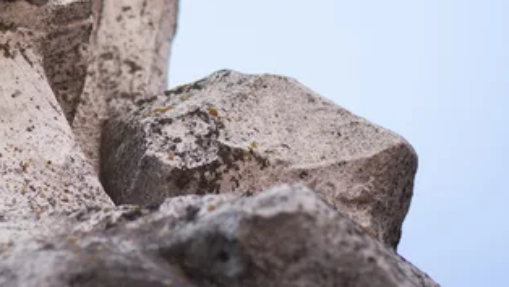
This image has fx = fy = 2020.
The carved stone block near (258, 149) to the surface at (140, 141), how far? 18.5 centimeters
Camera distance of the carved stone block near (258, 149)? 291.9 centimeters
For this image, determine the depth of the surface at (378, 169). 288.1 centimeters
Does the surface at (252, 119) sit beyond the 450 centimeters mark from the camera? No
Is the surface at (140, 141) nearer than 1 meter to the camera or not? No
